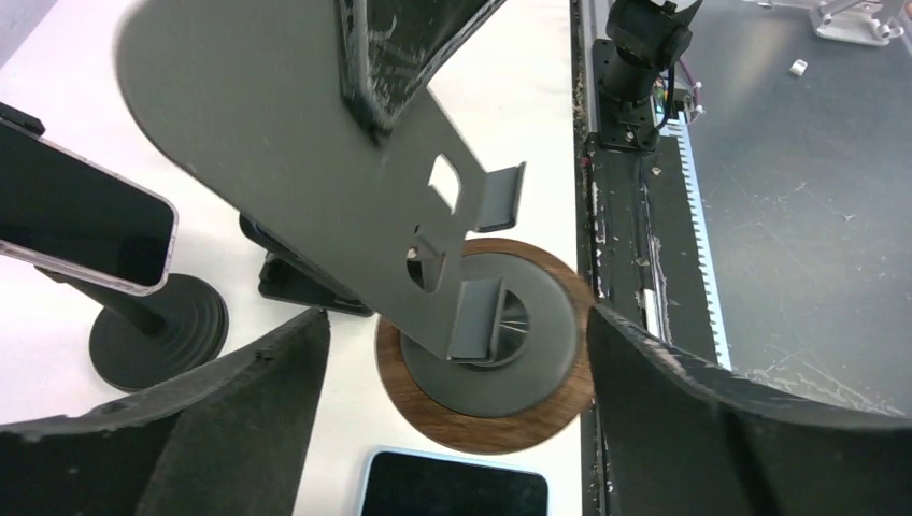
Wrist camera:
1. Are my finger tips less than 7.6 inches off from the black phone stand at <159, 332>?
No.
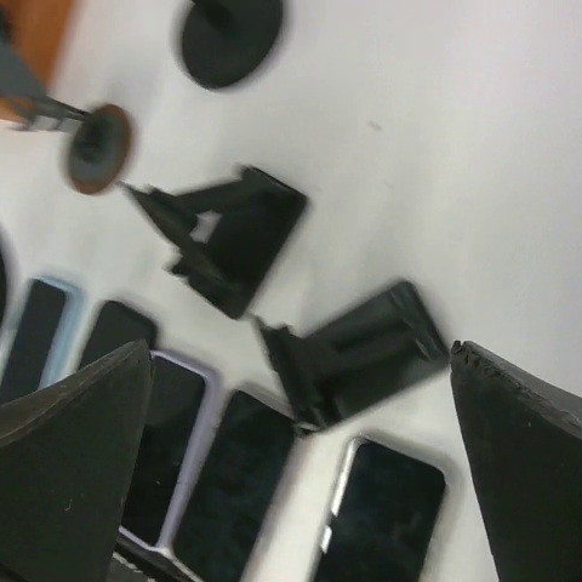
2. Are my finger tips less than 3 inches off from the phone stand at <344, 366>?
No.
